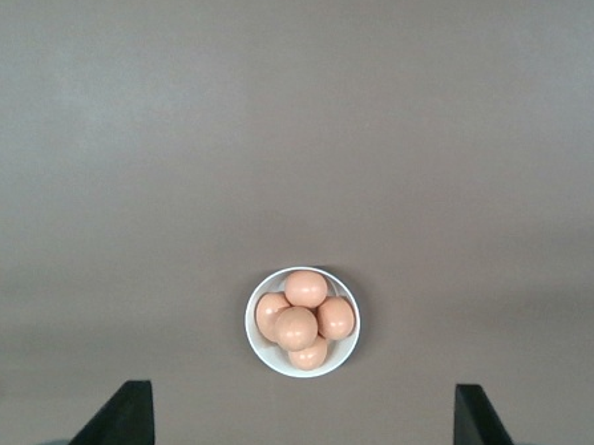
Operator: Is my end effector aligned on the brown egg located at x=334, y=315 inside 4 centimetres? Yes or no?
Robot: No
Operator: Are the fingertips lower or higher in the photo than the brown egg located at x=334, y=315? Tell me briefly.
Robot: In the photo, the fingertips appear lower than the brown egg located at x=334, y=315.
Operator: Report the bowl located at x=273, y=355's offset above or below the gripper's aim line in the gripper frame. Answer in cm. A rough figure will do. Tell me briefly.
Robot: Shift 14 centimetres down.
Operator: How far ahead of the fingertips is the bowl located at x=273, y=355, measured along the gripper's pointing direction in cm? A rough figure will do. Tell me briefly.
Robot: Roughly 37 centimetres.
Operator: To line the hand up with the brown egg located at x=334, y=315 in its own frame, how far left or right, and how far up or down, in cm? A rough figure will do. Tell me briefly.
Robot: The gripper should go 1 centimetre right and 9 centimetres down.
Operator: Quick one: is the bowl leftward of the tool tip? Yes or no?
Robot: Yes
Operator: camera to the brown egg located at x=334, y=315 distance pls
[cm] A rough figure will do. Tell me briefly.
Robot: I'd say 52 centimetres.
